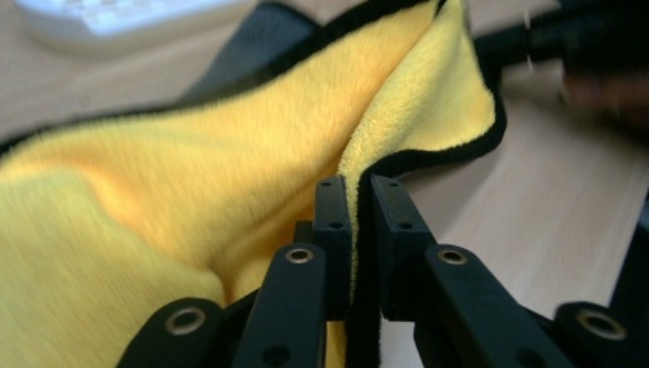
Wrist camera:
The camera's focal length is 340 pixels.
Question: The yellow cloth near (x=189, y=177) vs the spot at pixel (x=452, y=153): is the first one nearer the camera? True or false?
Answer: true

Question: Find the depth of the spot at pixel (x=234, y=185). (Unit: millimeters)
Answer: 126

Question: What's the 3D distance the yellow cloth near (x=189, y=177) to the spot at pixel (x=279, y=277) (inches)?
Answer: 3.0

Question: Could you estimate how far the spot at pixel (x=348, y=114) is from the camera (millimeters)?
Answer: 158

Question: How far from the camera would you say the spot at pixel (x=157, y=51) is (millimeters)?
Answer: 221

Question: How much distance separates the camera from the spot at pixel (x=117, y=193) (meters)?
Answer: 0.120

